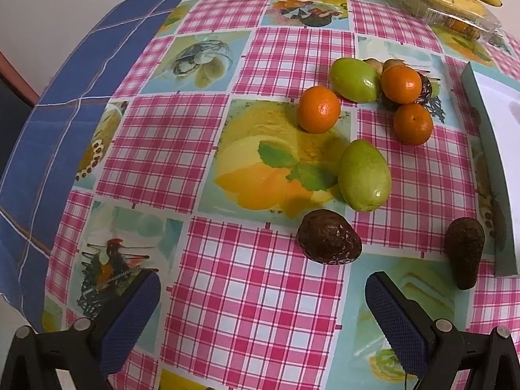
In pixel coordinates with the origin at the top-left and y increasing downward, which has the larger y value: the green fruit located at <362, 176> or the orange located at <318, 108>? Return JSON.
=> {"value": "the green fruit"}
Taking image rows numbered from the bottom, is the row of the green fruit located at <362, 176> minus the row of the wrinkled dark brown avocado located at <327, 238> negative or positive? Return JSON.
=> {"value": "positive"}
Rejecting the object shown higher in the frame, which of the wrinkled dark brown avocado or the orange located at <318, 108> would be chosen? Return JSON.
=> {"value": "the wrinkled dark brown avocado"}
